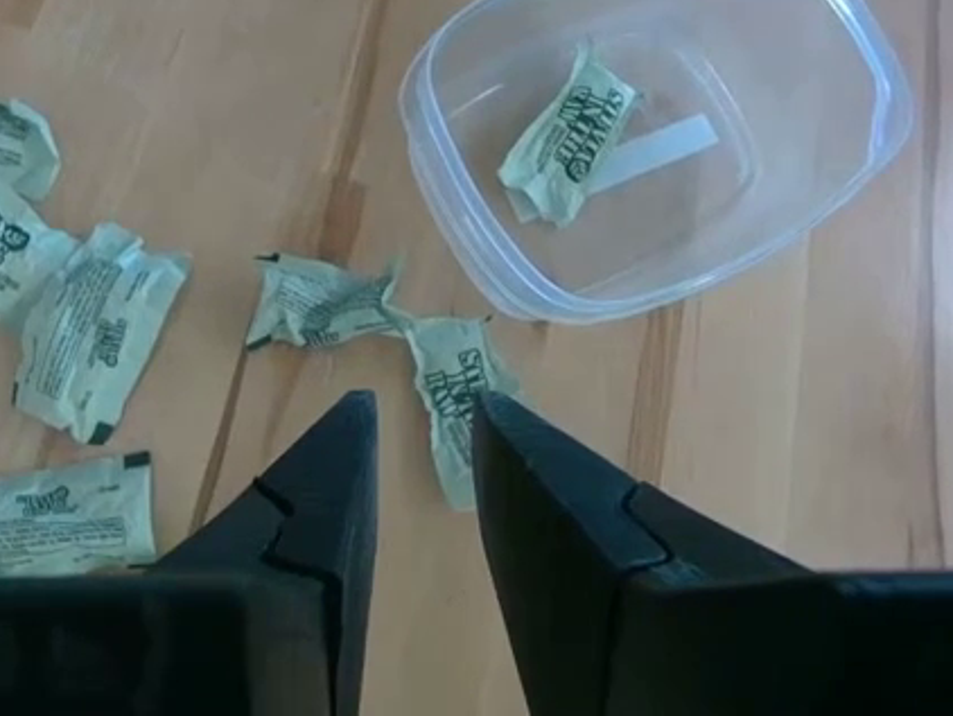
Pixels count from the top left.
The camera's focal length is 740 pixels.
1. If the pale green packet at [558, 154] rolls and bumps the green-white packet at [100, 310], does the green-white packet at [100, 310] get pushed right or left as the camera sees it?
Left
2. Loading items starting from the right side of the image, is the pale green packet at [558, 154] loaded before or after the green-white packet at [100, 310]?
Before
